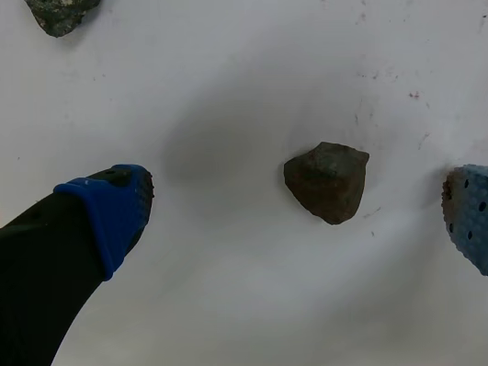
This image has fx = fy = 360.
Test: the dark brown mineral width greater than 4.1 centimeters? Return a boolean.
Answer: false
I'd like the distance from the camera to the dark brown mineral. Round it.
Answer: 10 centimeters from the camera.
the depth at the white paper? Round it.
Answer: I'd say 15 centimeters.
